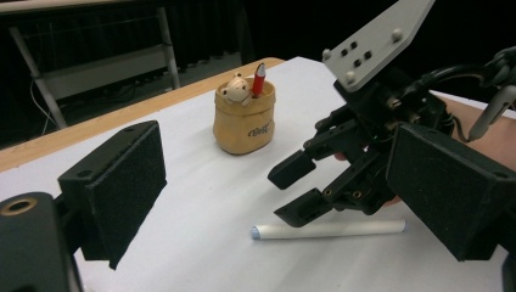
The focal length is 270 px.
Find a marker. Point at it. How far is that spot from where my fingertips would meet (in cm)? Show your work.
Where the fingertips would meet: pixel (269, 134), depth ~ 10.8 cm
Marker: pixel (329, 229), depth ~ 24.5 cm
Ahead = object depth - fingertip depth = 24.5 - 10.8 = 13.7 cm
Right of the fingertips ~ 6.2 cm
Down from the fingertips ~ 8.2 cm
Distance = sqrt(ahead**2 + right**2 + down**2) = sqrt(13.7**2 + 6.2**2 + 8.2**2) = 17.1 cm
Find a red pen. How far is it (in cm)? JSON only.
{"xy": [261, 71], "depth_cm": 26.7}
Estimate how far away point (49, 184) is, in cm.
31.1
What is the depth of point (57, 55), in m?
1.680
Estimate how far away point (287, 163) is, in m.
0.235
